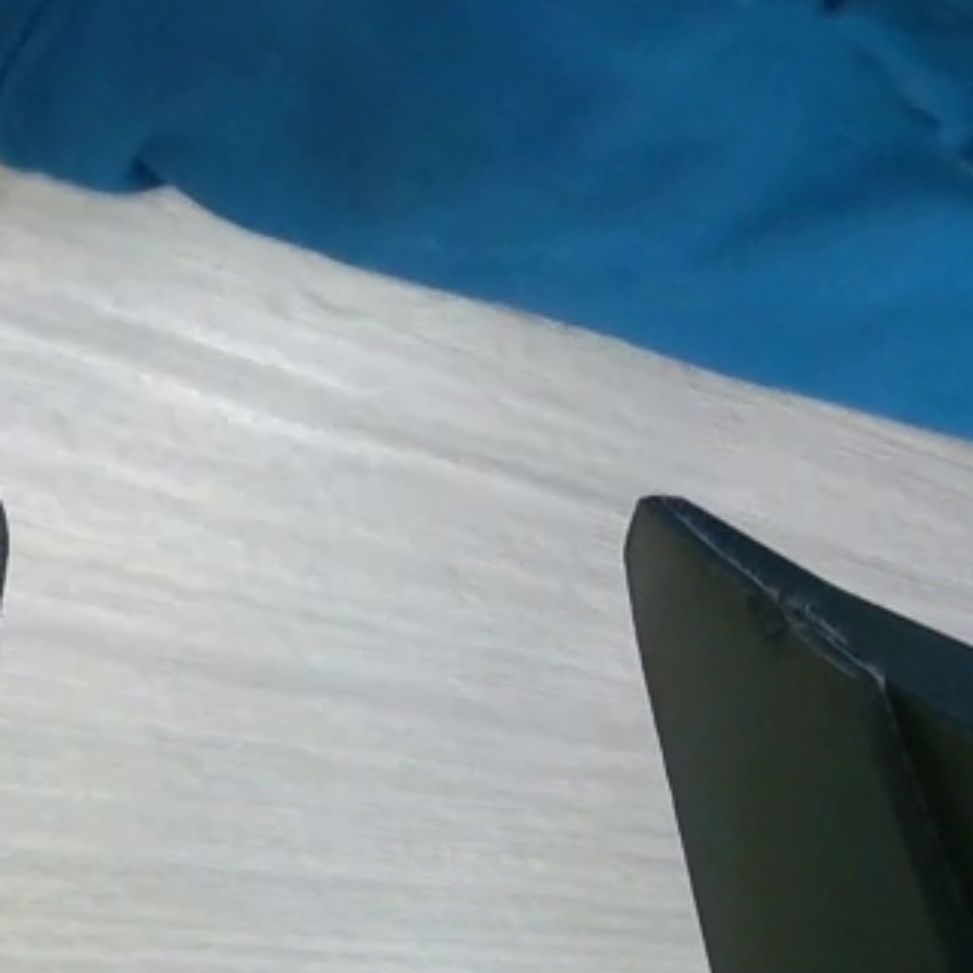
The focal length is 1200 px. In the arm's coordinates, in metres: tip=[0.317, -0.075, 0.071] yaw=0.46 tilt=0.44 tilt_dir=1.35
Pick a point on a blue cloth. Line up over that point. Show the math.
Blue cloth: pixel (792, 10)
Where the gripper would land: (224, 298)
Error right in the picture: about 0.095 m
Error up in the picture: about 0.042 m
Picture right, in the arm's axes = (cos(yaw), sin(yaw)) = (cos(0.46), sin(0.46)) = (0.896, 0.444)
Picture up, in the arm's axes = (-sin(yaw), cos(yaw)) = (-0.444, 0.896)
Move = error right * picture right + error up * picture up = 0.095 * (0.896, 0.444) + 0.042 * (-0.444, 0.896) = (0.066, 0.080) m
Goal = tip + move = (0.317, -0.075) + (0.066, 0.080) = (0.383, 0.005) m
Distance to move = sqrt(0.066^2 + 0.080^2) = 0.104 m
Already lined up (within 0.02 m)? 0.104 >= 0.02, so no
